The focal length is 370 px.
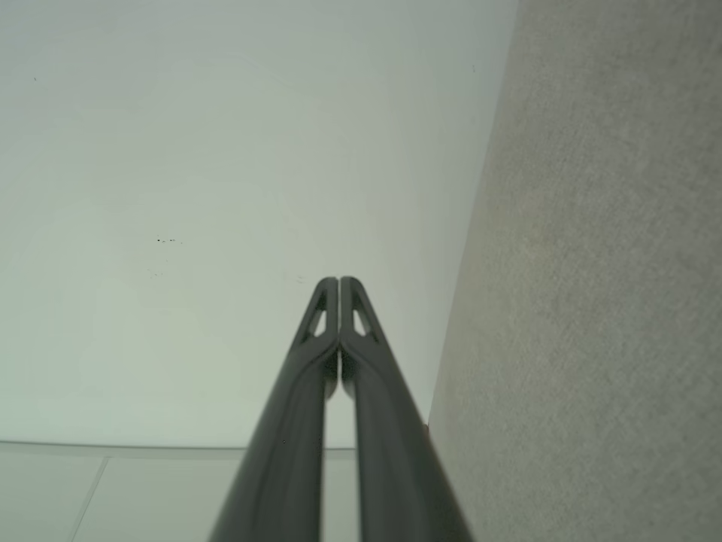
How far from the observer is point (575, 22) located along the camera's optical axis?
0.21 m

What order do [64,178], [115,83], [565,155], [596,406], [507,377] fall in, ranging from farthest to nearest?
[64,178]
[115,83]
[507,377]
[565,155]
[596,406]

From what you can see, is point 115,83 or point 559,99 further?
point 115,83

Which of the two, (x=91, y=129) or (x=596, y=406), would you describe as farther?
(x=91, y=129)

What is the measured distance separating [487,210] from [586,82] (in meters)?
0.14

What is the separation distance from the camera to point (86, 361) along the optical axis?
2.412 feet

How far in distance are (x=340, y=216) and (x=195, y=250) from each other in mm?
265

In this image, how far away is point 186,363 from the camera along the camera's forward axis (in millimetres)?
749

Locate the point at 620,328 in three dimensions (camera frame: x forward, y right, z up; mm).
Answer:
(180, 123, -27)

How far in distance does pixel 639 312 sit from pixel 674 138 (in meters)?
0.07

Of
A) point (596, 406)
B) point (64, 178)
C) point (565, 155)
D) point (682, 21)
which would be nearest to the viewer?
point (682, 21)

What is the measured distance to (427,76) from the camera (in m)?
0.52

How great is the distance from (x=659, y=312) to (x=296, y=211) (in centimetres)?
52.6

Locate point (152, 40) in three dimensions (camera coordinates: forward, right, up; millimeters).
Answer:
(482, -291, 323)

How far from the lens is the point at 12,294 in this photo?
652 mm

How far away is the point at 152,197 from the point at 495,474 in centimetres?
60.7

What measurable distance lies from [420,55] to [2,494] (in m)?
1.20

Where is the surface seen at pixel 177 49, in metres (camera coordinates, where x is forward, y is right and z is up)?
(0.489, -0.257, 0.312)

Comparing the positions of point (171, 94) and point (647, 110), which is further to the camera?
point (171, 94)

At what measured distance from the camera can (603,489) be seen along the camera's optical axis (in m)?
0.19

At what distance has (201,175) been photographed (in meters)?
0.57

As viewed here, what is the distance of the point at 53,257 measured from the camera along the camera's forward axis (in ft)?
2.03

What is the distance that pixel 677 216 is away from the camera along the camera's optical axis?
0.15 m
